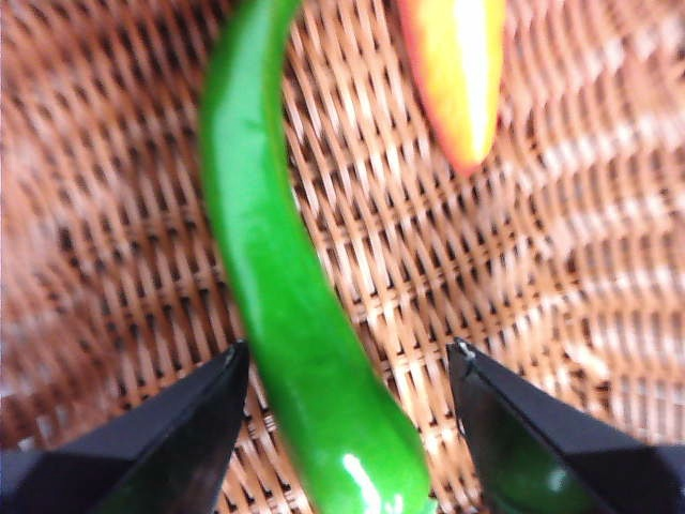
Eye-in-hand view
Query: lateral delta fingertips to the brown wicker basket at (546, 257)
Roughly is fine.
Result: right: 6 centimeters
Query: how far up or down should you move the gripper, in its own frame, to line up on the brown wicker basket? Roughly is fine.
Result: up: 2 centimeters
Query: How much farther forward along the gripper's axis is the brown wicker basket than the fingertips? Roughly is fine.
Result: 3 centimeters
